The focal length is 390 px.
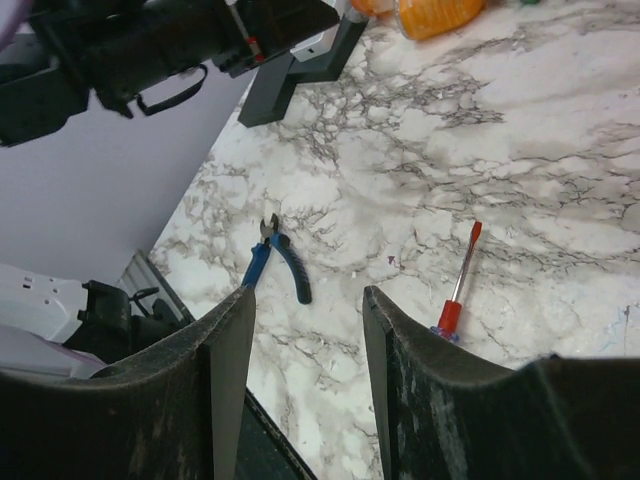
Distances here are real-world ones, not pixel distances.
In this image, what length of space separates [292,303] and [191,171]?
0.480 meters

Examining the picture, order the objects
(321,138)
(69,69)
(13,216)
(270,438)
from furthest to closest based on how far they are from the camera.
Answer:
(13,216), (321,138), (270,438), (69,69)

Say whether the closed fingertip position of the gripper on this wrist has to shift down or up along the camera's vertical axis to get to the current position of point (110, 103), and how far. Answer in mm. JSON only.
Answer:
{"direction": "up", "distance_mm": 132}

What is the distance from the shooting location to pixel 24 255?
689 millimetres

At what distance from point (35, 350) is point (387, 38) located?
0.840 metres

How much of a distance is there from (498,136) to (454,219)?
90 millimetres

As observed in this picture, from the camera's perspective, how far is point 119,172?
28.92 inches

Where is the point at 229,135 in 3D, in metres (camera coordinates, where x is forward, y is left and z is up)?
(0.743, 0.178, 0.204)

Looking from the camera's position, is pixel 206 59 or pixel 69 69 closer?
pixel 69 69

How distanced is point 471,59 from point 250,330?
1.371 feet

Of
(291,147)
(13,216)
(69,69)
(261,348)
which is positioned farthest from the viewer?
(13,216)

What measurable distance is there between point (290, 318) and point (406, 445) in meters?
0.387

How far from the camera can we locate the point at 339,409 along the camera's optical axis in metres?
0.367

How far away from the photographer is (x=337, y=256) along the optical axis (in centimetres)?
44.4

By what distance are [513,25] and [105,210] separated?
2.367ft

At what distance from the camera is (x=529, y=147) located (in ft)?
1.135

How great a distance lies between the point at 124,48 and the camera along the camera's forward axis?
290 mm

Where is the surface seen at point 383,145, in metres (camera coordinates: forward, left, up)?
(0.466, -0.072, 0.116)

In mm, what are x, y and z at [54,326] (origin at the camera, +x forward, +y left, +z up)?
(457, 317, -99)

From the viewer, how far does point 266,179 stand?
600mm

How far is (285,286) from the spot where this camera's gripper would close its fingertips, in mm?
335

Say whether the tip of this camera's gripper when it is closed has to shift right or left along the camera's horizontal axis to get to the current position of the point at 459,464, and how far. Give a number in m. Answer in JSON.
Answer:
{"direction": "right", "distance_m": 0.025}

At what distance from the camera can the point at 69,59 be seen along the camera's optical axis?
280 mm

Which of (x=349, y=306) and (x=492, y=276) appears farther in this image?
(x=349, y=306)

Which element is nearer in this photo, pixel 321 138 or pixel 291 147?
pixel 321 138

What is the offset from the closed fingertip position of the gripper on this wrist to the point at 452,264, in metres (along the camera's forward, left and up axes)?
(0.202, -0.122, 0.000)

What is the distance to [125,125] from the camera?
713 mm
